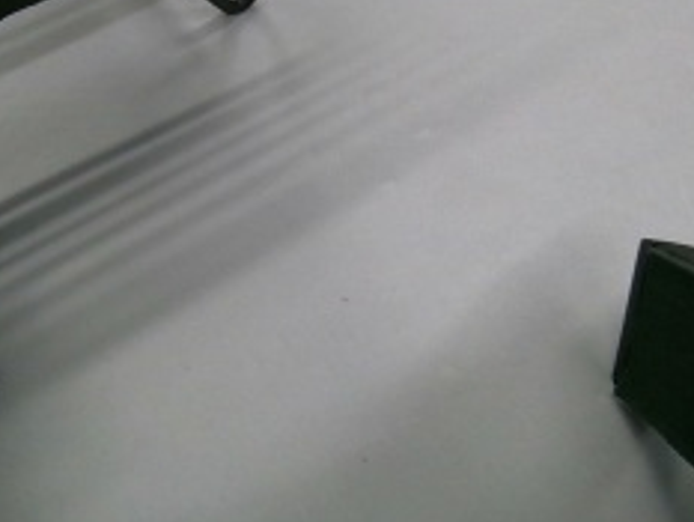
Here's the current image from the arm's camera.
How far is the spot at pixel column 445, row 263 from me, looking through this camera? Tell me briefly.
Roughly 10.9 centimeters from the viewpoint.
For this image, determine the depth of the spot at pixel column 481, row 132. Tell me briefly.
I'd say 12.0 centimeters.
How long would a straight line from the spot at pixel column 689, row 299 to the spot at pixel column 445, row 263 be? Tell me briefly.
About 3.7 centimeters, straight-line.
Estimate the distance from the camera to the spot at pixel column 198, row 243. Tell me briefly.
10.3 centimeters.
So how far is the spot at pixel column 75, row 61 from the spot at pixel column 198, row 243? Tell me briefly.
4.4 centimeters
